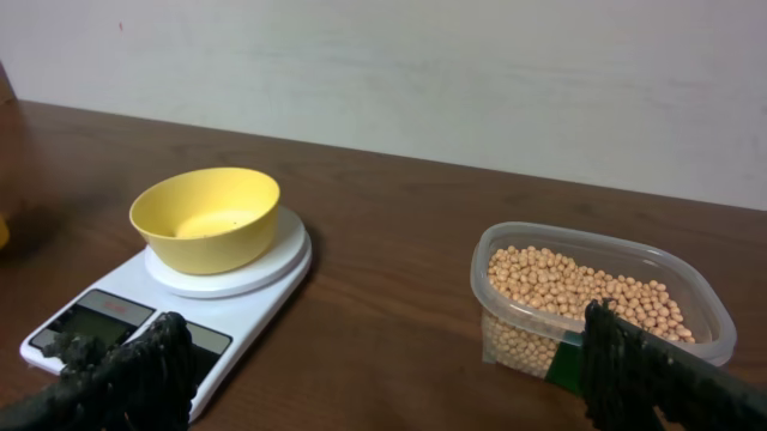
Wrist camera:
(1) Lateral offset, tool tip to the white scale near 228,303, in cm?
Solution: 12 cm left.
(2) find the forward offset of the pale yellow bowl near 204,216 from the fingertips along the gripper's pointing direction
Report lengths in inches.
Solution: 10 in.
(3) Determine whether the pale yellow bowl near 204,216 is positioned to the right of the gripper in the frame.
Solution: Nope.
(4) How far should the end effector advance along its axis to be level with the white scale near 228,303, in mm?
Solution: 177 mm.
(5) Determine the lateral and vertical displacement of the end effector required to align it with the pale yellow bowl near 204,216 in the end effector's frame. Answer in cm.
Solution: 17 cm left, 8 cm down.
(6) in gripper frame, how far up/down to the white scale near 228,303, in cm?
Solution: 12 cm down.
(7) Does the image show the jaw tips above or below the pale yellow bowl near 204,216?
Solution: Below.
